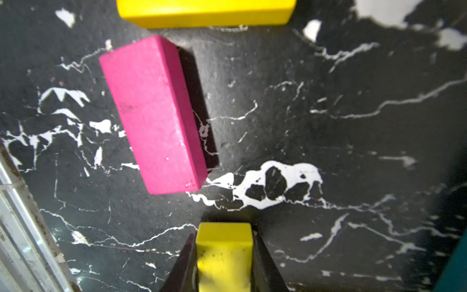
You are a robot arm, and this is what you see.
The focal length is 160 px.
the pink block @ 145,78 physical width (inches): 1.2
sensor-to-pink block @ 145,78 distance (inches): 2.5
